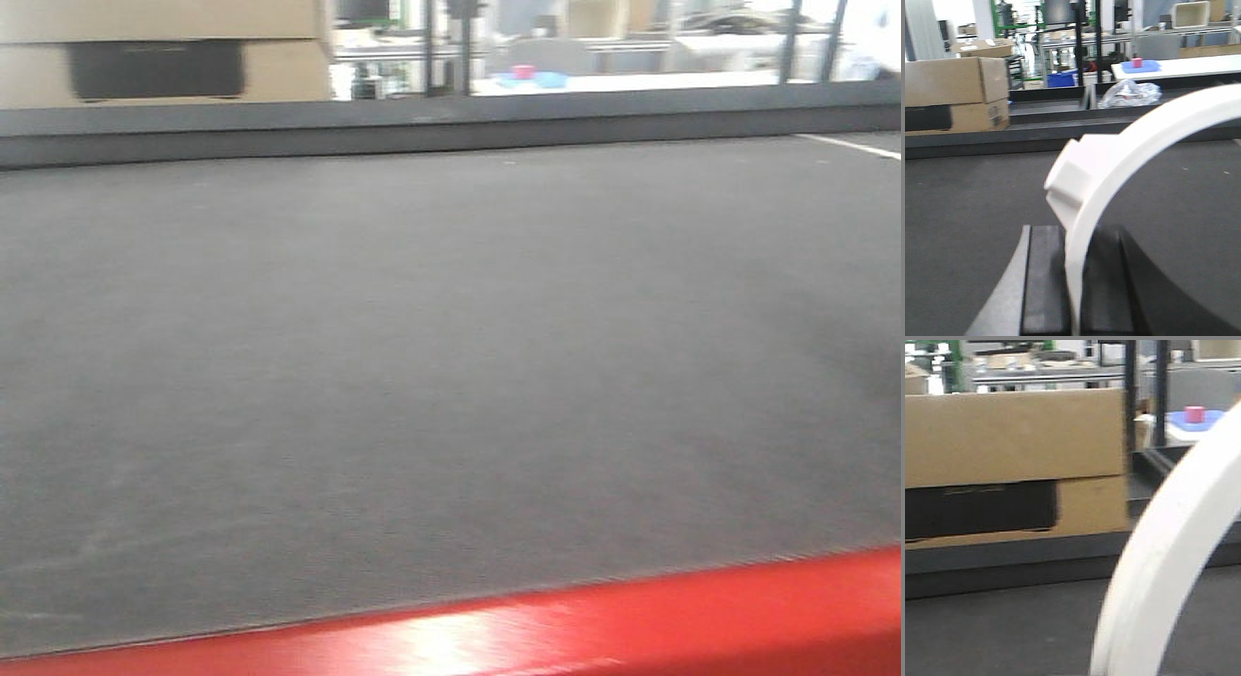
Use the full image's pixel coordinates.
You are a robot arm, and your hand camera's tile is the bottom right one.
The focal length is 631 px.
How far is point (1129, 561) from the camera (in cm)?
10.6
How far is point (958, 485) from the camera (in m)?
0.857
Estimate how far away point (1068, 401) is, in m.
0.866
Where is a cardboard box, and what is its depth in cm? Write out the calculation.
Position in the image: (961, 469)
Opposite edges: (955, 394), (964, 544)
Apparent span = sqrt((964 - 955)^2 + (544 - 394)^2) = 150 px
Real span: about 20.5 cm
Depth = focal length * real span / apparent span = 631 * 20.5 / 150 = 86.2 cm
